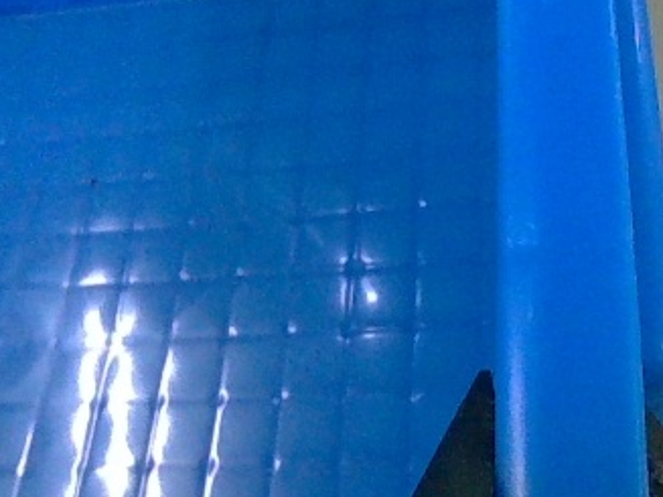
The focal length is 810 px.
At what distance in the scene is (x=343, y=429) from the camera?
10.19 inches

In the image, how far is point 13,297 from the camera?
317mm

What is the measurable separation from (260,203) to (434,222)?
0.067 metres

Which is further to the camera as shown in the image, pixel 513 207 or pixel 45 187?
pixel 45 187

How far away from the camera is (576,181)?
90 millimetres

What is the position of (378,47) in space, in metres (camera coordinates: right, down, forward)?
(0.018, -0.075, 0.299)

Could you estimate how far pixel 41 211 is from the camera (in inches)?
12.96

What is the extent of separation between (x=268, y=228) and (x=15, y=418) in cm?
10.4

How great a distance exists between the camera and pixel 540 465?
7.6cm

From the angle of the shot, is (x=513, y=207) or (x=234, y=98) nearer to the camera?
(x=513, y=207)

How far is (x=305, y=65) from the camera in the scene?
0.308 meters

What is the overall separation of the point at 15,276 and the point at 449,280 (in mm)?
163

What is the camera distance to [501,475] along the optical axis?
0.078 meters

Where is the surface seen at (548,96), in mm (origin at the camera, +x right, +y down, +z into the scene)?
(26, -19, 95)

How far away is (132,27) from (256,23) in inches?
2.08

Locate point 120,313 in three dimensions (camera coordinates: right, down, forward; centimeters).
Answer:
(-7.2, 2.2, 30.0)

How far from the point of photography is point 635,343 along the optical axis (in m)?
0.082

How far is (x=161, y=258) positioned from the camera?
0.307m

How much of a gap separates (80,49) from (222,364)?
5.88 inches

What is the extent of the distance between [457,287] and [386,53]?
9.3 cm
